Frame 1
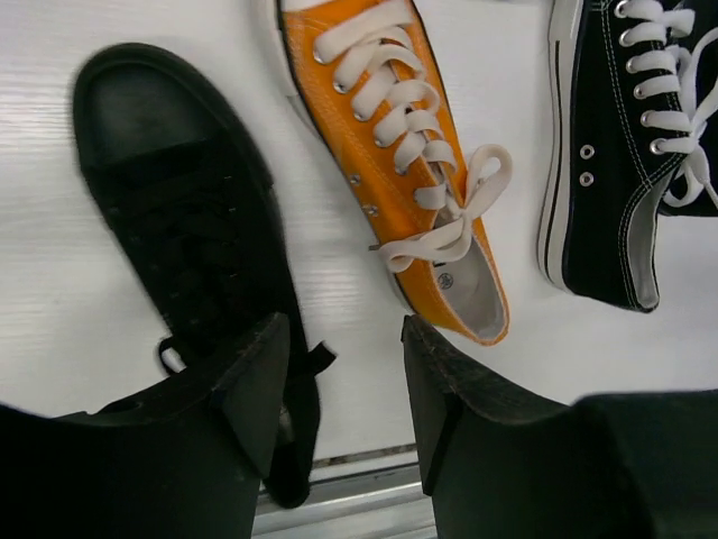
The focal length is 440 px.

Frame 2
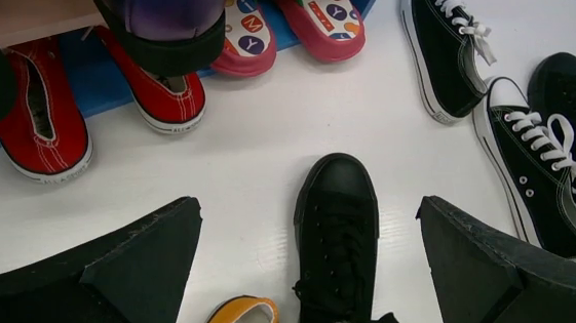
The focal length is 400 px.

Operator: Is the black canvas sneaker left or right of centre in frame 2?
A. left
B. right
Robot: B.
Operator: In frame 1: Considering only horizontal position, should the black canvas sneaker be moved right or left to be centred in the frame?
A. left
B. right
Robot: A.
